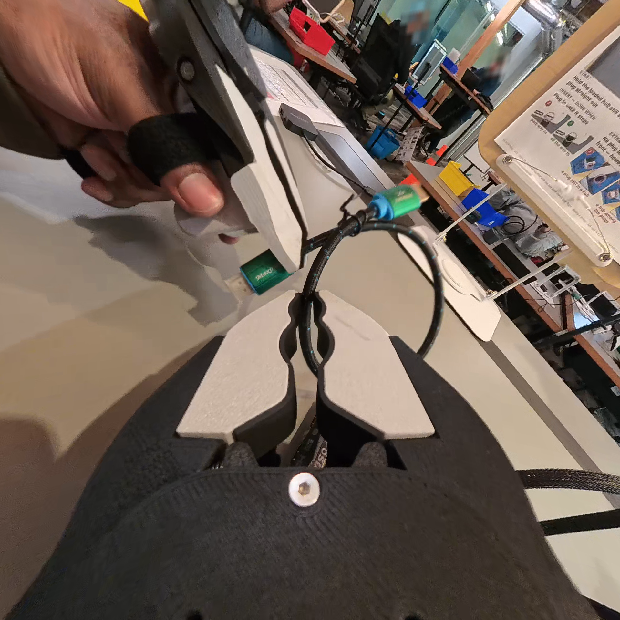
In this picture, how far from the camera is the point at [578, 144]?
35.8 centimeters.

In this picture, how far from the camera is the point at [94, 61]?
10.7 centimeters.

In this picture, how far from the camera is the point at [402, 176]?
390.8 centimeters.

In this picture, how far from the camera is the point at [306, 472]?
5.3 centimeters.

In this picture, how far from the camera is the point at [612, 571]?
27.4 centimeters.

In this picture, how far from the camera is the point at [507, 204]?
171.6 centimeters.

